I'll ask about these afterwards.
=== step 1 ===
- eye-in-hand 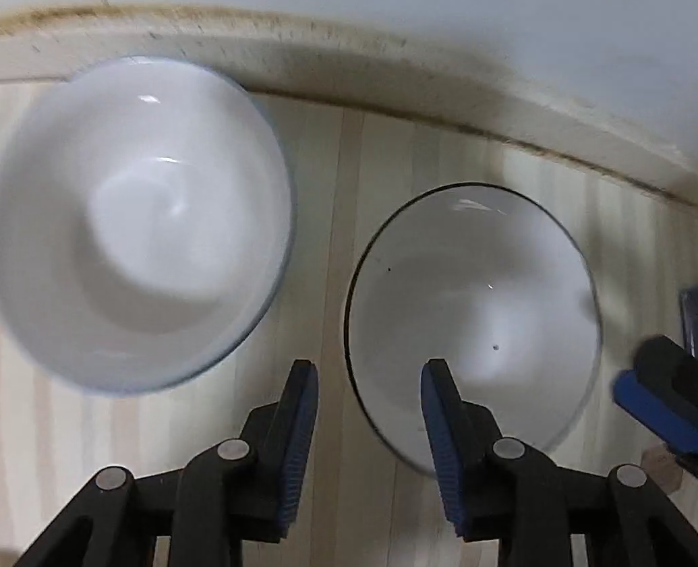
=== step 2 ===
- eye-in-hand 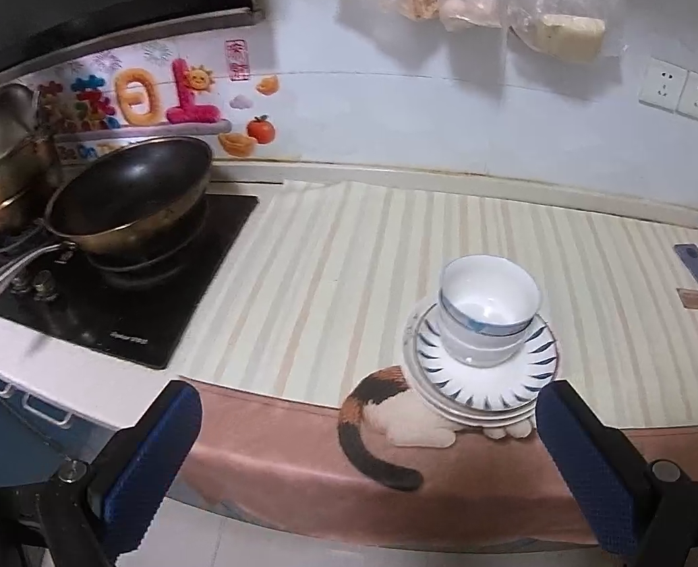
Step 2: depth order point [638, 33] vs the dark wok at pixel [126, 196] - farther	The dark wok at pixel [126, 196]
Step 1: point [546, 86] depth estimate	21.3 cm
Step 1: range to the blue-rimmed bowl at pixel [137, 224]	17.4 cm
